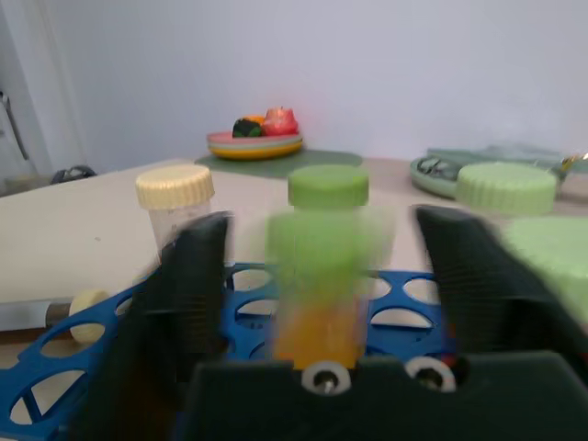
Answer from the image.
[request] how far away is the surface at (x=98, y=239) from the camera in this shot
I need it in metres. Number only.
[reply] 0.403
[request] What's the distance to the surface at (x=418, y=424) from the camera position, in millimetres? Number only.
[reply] 46
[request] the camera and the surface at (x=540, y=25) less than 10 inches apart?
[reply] no
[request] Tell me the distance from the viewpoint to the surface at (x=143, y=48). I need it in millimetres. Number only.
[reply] 919
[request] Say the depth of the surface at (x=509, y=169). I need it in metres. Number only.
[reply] 0.152
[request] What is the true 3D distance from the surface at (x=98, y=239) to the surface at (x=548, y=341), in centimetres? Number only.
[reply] 42.7
